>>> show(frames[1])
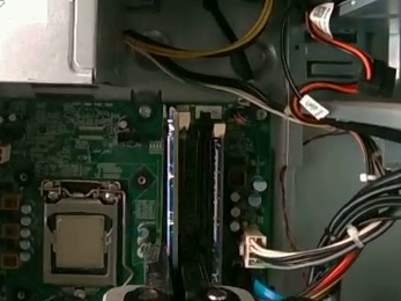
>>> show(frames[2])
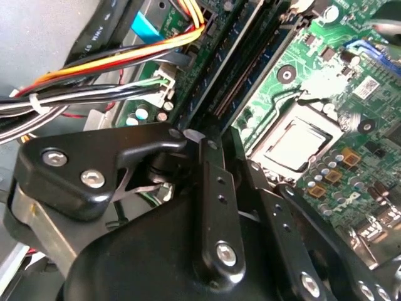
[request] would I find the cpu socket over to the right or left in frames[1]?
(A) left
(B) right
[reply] A
